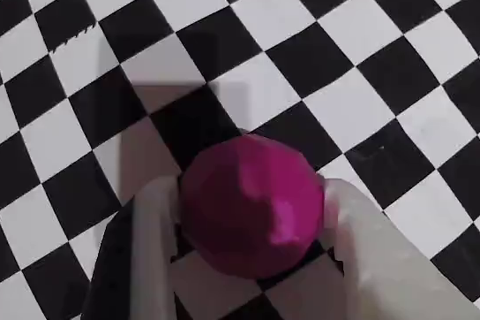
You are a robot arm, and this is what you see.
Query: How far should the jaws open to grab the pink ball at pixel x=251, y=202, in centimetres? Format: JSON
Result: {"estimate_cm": 4}
